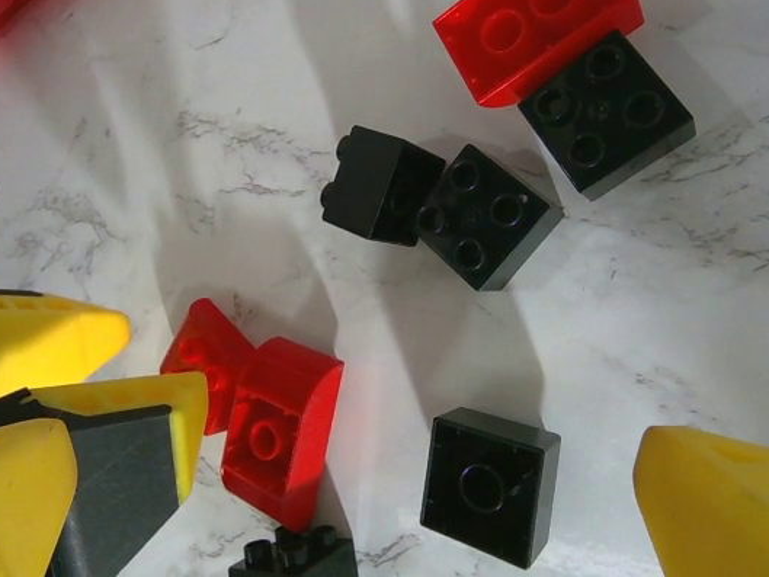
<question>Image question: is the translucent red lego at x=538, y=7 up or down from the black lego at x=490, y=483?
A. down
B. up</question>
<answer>B</answer>
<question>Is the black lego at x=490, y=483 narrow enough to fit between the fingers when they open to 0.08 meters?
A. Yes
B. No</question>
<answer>A</answer>
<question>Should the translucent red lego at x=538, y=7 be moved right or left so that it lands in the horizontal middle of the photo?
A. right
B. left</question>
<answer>B</answer>
